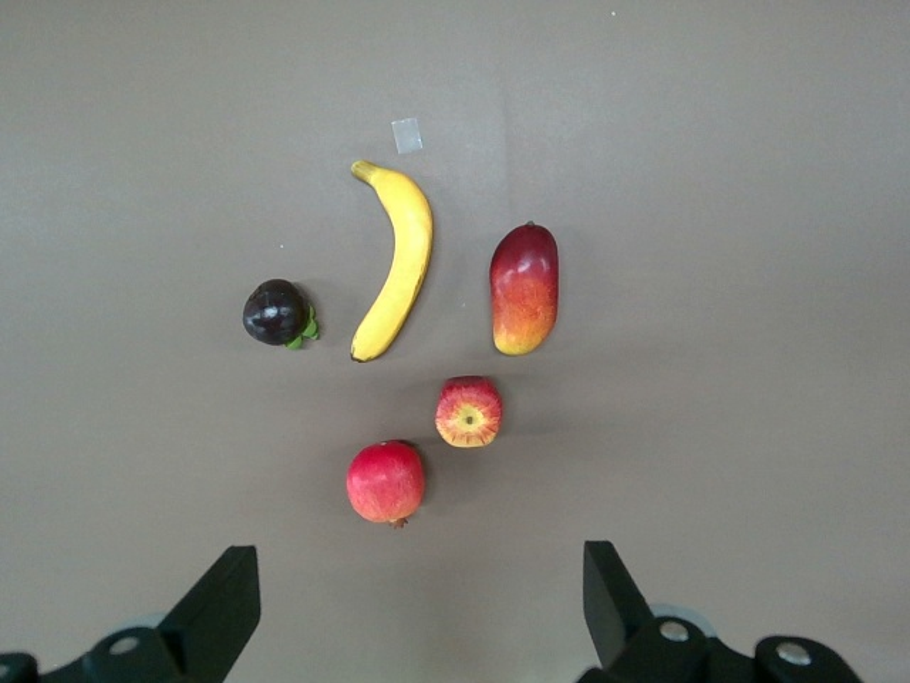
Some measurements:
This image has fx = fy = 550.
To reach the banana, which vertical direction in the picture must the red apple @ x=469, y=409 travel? up
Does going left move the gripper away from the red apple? yes
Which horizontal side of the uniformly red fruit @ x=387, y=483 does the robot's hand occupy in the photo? right
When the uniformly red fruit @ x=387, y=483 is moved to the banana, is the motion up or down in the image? up
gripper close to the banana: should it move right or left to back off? right
